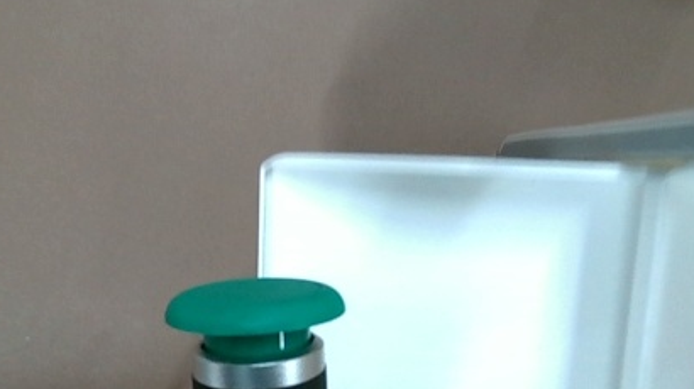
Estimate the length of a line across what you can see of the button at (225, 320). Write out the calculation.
Actual size ≈ 3.3 cm
Endpoints: (166, 320), (329, 320)
Size in the image = 329 - 166 = 163 px
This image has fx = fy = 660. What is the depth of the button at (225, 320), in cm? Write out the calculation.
Depth = focal length * actual size / size in the image = 660 * 3.3 / 163 = 13.4 cm
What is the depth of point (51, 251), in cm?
37.5
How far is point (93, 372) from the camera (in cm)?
38.9
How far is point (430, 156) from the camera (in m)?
0.374
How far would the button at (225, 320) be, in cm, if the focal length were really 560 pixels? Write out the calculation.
Depth = focal length * actual size / size in the image = 560 * 3.3 / 163 = 11.3 cm
